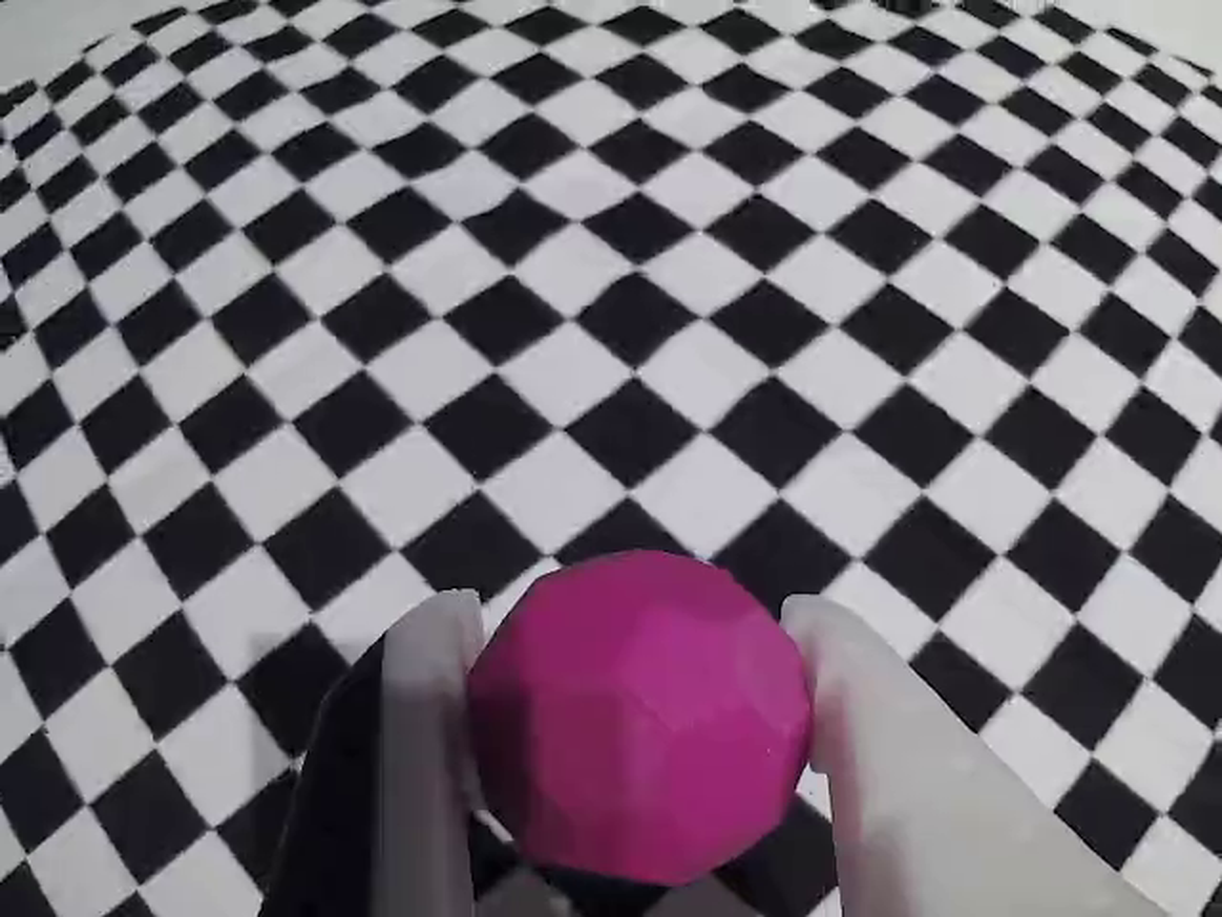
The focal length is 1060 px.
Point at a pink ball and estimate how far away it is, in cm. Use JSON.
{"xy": [638, 696], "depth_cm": 9.3}
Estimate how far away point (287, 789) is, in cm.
16.1
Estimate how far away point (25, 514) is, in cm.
18.8
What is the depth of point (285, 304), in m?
0.22
